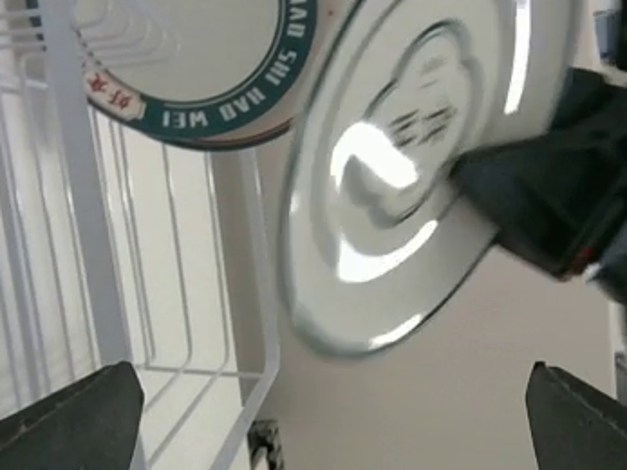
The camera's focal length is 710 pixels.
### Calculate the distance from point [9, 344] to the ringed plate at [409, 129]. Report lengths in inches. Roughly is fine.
Around 10 inches.

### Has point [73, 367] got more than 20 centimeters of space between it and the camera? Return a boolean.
true

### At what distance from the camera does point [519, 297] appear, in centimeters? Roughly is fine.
Depth: 110 centimeters.

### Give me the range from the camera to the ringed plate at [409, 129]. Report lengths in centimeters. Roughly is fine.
About 25 centimeters.

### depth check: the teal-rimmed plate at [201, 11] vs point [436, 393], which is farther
I think point [436, 393].

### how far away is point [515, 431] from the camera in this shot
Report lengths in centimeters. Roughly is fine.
That's 110 centimeters.

